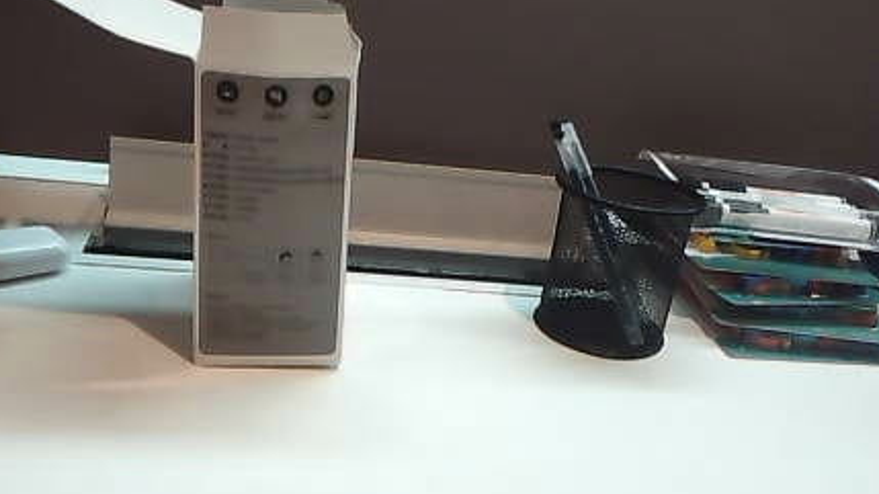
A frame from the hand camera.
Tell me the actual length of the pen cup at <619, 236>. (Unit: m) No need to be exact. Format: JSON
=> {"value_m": 0.13}
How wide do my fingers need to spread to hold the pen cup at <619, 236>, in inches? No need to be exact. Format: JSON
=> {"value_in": 3}
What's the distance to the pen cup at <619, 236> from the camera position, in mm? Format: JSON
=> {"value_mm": 548}
